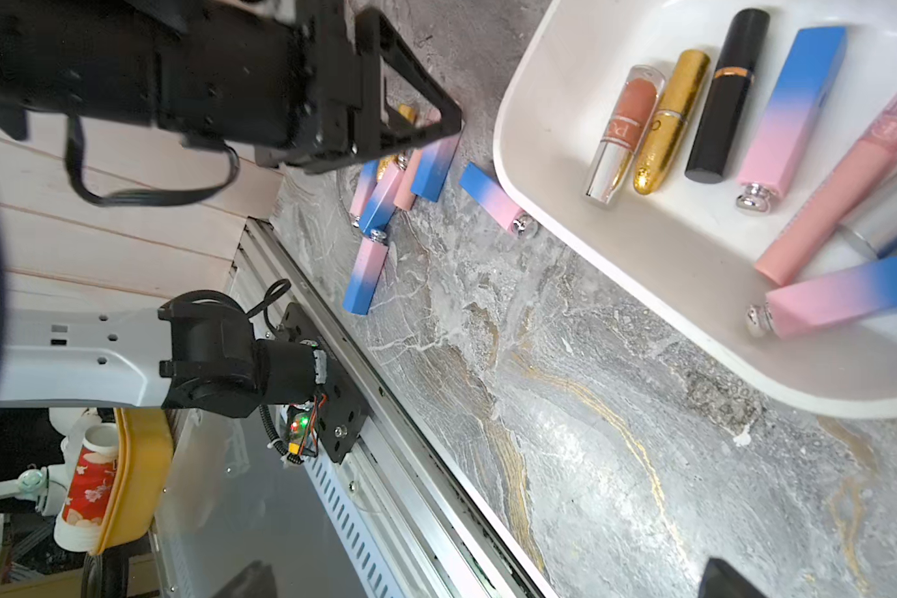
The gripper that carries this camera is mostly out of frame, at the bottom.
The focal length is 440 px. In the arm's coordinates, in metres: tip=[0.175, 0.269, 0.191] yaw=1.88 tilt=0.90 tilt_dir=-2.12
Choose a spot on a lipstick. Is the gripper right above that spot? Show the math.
Lipstick: pixel (747, 31)
Where the gripper would land: (712, 491)
Gap right in the picture ≈ 0.037 m
Gap up in the picture ≈ 0.221 m
Picture right, in the arm's axes = (cos(yaw), sin(yaw)) = (cos(1.88), sin(1.88)) = (-0.304, 0.953)
Picture up, in the arm's axes = (-sin(yaw), cos(yaw)) = (-0.953, -0.304)
Move = gap right × picture right + gap up × picture up = 0.037 × (-0.304, 0.953) + 0.221 × (-0.953, -0.304) = (-0.222, -0.032) m
Target = tip + move = (0.175, 0.269) + (-0.222, -0.032) = (-0.047, 0.237) m
Length of the move = √((-0.222)² + (-0.032)²) = 0.224 m
Lined up (within 0.02 m)? 0.224 ≥ 0.02, so no
